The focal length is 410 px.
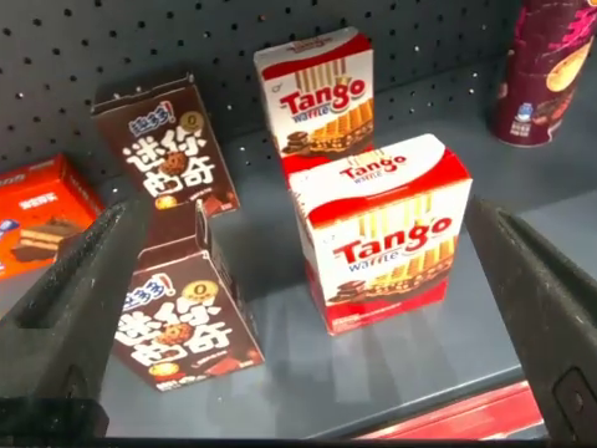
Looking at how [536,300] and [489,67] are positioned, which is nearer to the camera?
[536,300]

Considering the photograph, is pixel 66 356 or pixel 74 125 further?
pixel 74 125

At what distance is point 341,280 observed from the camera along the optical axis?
273mm

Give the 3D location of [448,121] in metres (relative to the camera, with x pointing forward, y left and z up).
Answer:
(0.487, -0.175, 0.120)

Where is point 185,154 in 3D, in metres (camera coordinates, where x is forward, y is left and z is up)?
(0.378, 0.105, 0.065)

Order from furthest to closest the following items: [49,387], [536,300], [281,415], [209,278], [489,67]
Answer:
1. [489,67]
2. [281,415]
3. [209,278]
4. [536,300]
5. [49,387]

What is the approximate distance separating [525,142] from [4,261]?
0.567m

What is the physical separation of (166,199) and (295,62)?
0.599 ft

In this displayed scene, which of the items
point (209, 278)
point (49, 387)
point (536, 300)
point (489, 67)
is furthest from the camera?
point (489, 67)

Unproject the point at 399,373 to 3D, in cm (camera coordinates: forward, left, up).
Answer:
(30.8, -7.6, -11.3)

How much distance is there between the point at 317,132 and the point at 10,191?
11.62 inches

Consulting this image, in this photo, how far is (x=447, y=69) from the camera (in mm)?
457

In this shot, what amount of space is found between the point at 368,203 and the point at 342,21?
0.773 ft

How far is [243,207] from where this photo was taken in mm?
445

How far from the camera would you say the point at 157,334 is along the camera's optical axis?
0.829 feet

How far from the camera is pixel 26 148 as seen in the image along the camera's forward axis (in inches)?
15.03

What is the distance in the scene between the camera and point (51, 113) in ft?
1.191

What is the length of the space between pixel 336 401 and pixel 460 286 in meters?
0.141

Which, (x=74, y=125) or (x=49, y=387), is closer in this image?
(x=49, y=387)

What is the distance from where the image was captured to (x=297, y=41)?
0.386 meters

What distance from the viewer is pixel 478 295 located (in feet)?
1.120

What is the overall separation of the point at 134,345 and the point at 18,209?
0.718ft

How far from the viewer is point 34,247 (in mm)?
410
